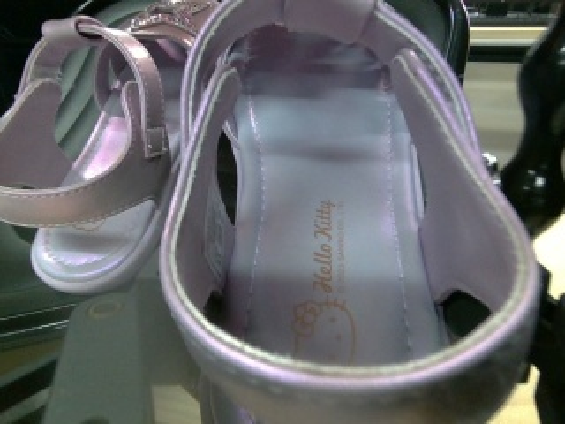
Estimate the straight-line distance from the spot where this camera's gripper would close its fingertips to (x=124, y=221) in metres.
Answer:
0.09

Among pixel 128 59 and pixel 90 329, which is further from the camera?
pixel 128 59

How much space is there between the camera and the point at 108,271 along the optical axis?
0.499ft

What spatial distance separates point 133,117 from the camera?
14.4 cm

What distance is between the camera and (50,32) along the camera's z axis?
14.6cm

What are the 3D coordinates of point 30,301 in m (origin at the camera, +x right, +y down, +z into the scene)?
(-0.102, 0.036, 0.157)

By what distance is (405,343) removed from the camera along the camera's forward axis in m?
0.08

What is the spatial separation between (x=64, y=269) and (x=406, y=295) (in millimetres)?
132

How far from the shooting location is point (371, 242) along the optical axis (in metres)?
0.09

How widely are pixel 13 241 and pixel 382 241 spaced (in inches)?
7.11

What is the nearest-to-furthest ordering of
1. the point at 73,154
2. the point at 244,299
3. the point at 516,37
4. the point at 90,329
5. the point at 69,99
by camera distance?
the point at 90,329
the point at 244,299
the point at 73,154
the point at 69,99
the point at 516,37

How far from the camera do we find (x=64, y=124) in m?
0.24

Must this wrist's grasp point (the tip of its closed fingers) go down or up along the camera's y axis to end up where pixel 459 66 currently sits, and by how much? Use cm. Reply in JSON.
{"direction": "up", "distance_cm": 8.5}

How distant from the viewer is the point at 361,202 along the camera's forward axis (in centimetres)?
10.1

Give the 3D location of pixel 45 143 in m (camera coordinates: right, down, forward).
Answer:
(-0.100, -0.029, 0.163)

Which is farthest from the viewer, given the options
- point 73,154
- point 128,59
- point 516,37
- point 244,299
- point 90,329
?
point 516,37

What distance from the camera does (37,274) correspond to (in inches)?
6.64

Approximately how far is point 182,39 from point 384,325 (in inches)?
6.76

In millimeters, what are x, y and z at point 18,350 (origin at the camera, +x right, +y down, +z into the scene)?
(-100, 53, 147)

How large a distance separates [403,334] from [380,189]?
3.9 centimetres

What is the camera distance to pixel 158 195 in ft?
0.51

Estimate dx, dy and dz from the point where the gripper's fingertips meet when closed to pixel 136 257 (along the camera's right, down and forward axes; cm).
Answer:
(-7.0, 1.2, 4.4)

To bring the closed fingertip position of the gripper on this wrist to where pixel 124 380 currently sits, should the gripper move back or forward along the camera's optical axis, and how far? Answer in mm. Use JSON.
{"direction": "back", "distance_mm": 59}

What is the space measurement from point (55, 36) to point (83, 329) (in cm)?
13.3

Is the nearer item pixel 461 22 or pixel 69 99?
pixel 461 22

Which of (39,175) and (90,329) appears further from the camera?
(39,175)
